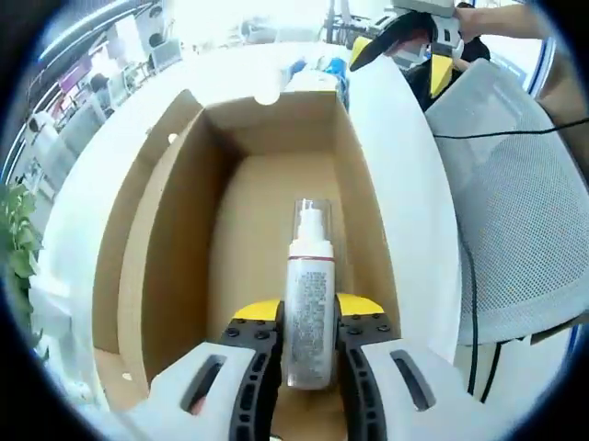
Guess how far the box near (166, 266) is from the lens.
Its depth is about 11.9 centimetres.
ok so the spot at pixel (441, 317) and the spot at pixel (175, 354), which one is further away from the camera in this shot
The farther one is the spot at pixel (441, 317).
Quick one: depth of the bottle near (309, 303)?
9.5 centimetres, roughly.
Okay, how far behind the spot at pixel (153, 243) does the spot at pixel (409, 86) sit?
28.3 centimetres.
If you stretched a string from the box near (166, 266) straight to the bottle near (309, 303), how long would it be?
About 11.1 centimetres.
